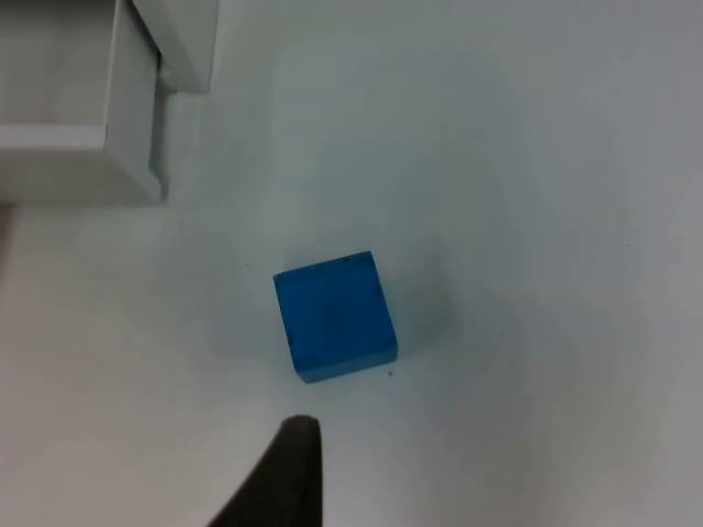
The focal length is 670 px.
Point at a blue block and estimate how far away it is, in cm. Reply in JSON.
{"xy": [341, 334], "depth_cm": 30.7}
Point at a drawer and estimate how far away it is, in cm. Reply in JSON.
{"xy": [79, 59], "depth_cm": 37.1}
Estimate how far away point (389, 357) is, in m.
0.331
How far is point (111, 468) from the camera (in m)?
0.344
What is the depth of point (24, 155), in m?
0.301
